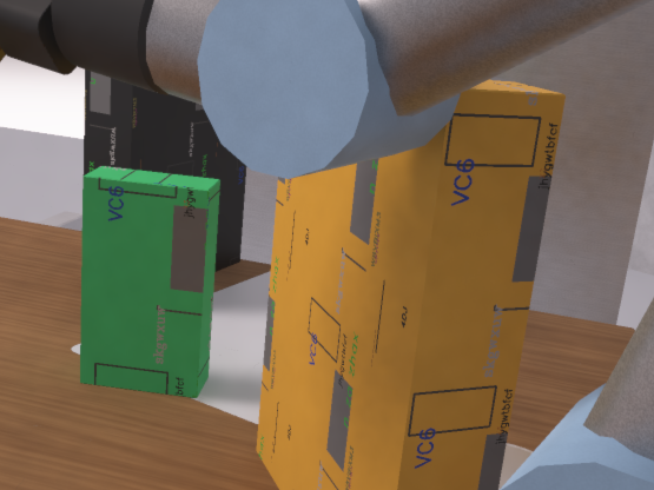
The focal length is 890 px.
front-most of the spot at (x=288, y=143), the box at (x=407, y=322) ... the spot at (x=288, y=143)
the spot at (x=490, y=243) observed depth ... 40.1 cm
the spot at (x=202, y=318) compared to the spot at (x=229, y=19), nearer ... the spot at (x=229, y=19)
